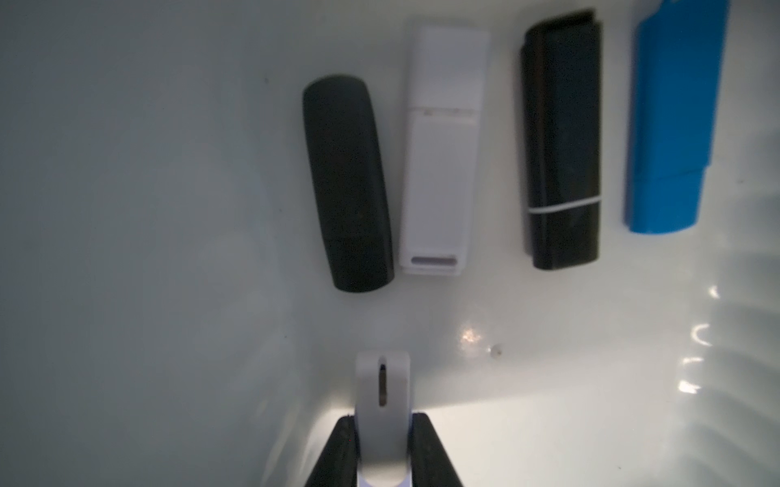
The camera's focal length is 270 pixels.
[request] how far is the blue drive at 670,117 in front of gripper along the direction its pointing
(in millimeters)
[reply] About 16 mm.
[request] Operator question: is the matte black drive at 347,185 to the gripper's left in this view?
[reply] yes
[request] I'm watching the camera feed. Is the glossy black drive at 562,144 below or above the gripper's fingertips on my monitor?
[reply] The glossy black drive at 562,144 appears above the gripper's fingertips in the image.
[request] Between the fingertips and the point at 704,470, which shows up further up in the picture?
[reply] In the picture, the fingertips appear further up.
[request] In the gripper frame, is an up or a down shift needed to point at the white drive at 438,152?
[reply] Go up.
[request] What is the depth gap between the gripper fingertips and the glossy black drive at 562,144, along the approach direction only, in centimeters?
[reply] Around 1.3 cm to go.
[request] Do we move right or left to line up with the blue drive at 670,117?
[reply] It's right for the blue drive at 670,117.
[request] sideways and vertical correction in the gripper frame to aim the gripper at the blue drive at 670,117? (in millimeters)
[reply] Move the gripper 73 mm right and 86 mm up.
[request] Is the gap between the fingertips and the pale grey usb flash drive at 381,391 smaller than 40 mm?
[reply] yes
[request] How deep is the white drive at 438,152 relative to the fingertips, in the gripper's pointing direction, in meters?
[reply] 0.013 m more.
